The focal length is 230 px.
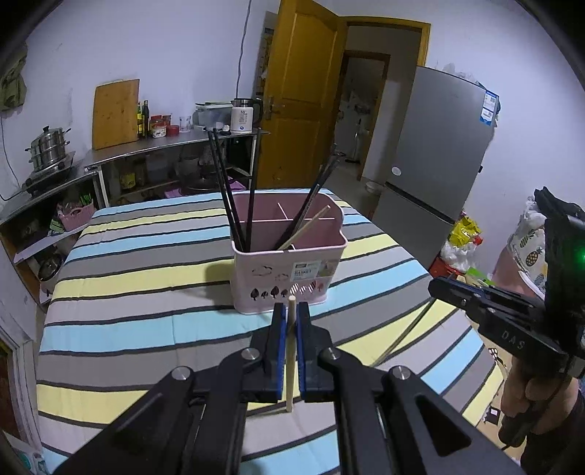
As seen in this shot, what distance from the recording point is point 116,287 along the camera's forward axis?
0.934 ft

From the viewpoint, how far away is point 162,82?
1001 millimetres

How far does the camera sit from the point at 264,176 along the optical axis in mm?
1723

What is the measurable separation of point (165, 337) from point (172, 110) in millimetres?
1581

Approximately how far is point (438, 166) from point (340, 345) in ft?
3.683

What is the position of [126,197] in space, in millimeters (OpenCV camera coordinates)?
(-1098, -364, 1195)

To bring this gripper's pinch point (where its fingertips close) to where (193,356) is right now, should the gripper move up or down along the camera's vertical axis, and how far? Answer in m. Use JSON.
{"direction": "down", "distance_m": 0.095}

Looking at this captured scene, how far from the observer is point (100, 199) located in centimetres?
82.3

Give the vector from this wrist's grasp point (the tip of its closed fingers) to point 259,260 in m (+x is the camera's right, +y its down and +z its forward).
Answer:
(-0.033, -0.024, 0.122)

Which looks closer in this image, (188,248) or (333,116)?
(188,248)

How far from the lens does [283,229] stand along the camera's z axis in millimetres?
290

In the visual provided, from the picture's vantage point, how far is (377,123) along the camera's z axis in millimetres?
2546

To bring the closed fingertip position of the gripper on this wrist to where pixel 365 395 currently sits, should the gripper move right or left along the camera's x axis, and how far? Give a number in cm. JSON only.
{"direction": "right", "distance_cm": 2.4}

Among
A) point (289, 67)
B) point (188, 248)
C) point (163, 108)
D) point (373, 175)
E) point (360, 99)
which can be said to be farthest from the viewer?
point (360, 99)

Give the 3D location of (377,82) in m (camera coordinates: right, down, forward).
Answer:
(1.330, -2.543, 2.500)

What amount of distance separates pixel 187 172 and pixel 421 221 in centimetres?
155.1

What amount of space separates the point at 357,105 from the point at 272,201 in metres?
4.145

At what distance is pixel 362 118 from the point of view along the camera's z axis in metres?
3.433

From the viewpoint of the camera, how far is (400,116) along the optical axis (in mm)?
2243

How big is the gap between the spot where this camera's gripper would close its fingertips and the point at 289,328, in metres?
0.021

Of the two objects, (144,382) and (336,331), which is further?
(336,331)

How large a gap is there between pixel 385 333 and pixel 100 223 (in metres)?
0.658

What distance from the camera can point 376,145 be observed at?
2.714 m

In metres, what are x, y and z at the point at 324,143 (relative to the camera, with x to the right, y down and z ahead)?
(0.352, -1.066, 2.041)

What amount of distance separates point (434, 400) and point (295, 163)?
2038mm

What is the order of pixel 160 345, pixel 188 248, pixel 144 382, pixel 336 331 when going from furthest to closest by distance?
pixel 188 248, pixel 336 331, pixel 160 345, pixel 144 382

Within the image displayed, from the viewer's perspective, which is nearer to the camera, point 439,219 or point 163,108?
point 439,219
